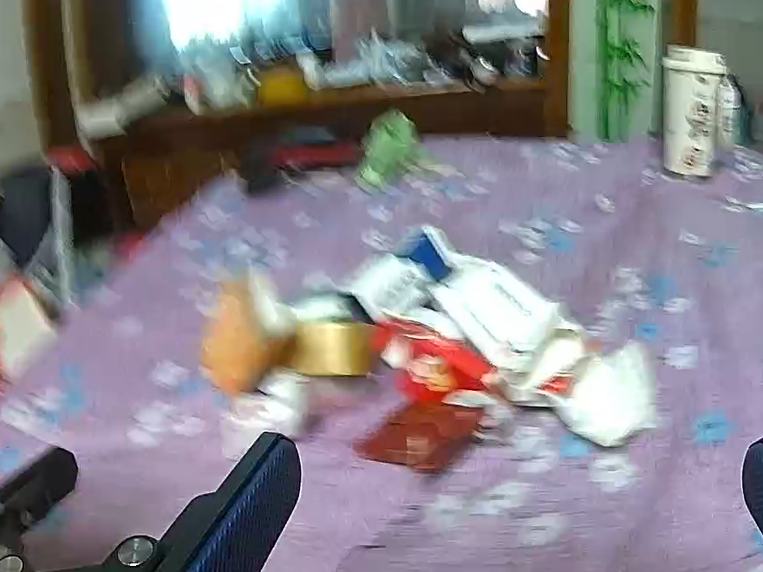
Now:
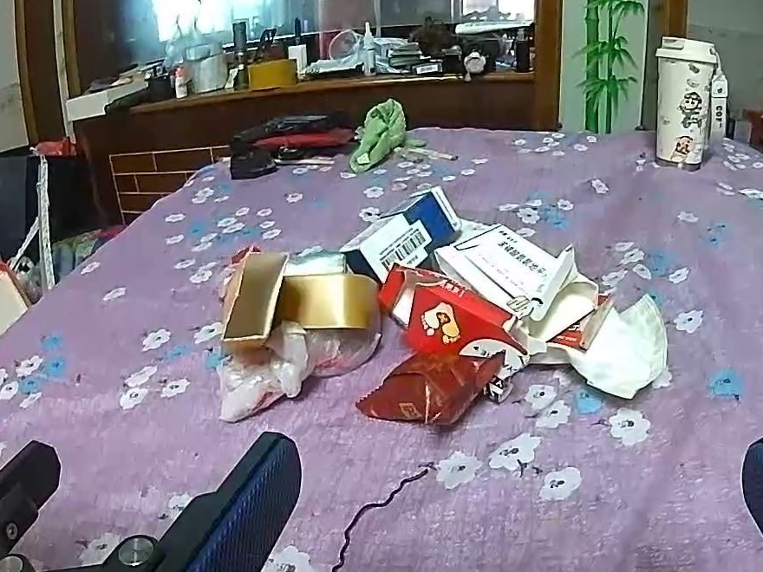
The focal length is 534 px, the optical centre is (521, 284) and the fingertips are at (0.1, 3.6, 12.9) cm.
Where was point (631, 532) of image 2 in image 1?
out of view
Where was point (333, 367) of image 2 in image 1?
[329, 406]
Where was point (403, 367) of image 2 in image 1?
[393, 412]
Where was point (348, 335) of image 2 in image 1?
[342, 379]
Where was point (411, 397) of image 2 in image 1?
[400, 445]
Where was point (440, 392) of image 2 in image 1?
[426, 441]
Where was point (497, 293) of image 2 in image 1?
[485, 339]
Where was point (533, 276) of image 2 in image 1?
[522, 320]
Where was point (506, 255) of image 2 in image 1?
[498, 296]
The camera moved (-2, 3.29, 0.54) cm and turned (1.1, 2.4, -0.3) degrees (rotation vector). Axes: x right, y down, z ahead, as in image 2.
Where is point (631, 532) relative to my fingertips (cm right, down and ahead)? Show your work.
Same point in image 1: out of view, so can't triangulate
Depth by eye: about 21.1 cm
Right of the camera: about 4.8 cm
Down from the camera: about 10.8 cm
Offset = (right, down, depth) - fingertips = (4.8, 10.8, 21.1) - (0.1, 3.6, 12.9) = (4.7, 7.2, 8.2) cm
Between the fingers? no
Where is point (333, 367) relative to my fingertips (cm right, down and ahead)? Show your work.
Same point in image 1: (329, 406)
Lens distortion: too large to triangulate
Depth by eye: about 29.8 cm
Right of the camera: about -11.1 cm
Down from the camera: about 4.9 cm
Offset = (right, down, depth) - fingertips = (-11.1, 4.9, 29.8) - (0.1, 3.6, 12.9) = (-11.2, 1.3, 16.9) cm
Between the fingers? no
